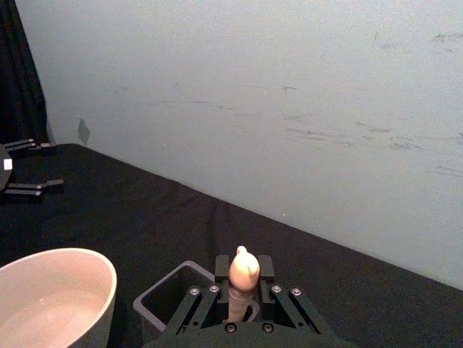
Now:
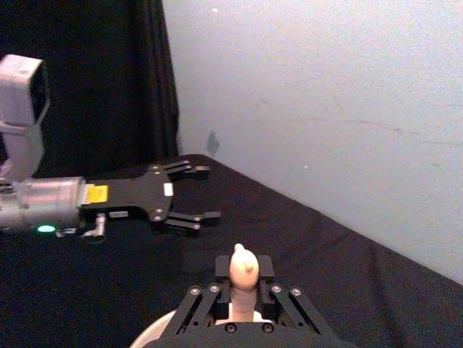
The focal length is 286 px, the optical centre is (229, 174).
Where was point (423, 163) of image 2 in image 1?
[239, 132]
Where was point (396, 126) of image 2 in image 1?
[219, 104]
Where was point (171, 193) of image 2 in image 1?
[10, 167]
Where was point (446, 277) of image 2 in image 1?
[264, 217]
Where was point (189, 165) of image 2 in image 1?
[33, 143]
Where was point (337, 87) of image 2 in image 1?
[177, 73]
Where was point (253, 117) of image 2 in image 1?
[116, 103]
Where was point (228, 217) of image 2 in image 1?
[93, 196]
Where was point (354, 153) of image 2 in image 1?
[196, 129]
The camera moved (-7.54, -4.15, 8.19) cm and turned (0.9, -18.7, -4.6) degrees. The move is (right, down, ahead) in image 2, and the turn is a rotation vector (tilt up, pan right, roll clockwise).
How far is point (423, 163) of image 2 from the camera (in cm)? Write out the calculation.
Same point in image 1: (239, 132)
Lens distortion: small
Without the rotation = (239, 132) rotated by (-0.9, 18.7, 4.6) degrees = (340, 139)
Parallax in x = 340 - 423 = -83 px
Pixels from centre = 340 - 229 = 111 px
Depth = (focal length * move right - pixels from centre * move ahead) / parallax = (286 * (-7.54) - 111 * 8.19) / (-83) = (-2156.44 - 909.09) / (-83) = -3065.53 / (-83) = 36.9 cm
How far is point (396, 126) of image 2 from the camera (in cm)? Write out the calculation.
Same point in image 1: (219, 104)
Lens distortion: small
Without the rotation = (219, 104) rotated by (-0.9, 18.7, 4.6) degrees = (320, 109)
Parallax in x = 320 - 396 = -76 px
Pixels from centre = 320 - 229 = 91 px
Depth = (focal length * move right - pixels from centre * move ahead) / parallax = (286 * (-7.54) - 91 * 8.19) / (-76) = (-2156.44 - 745.29) / (-76) = -2901.73 / (-76) = 38.2 cm
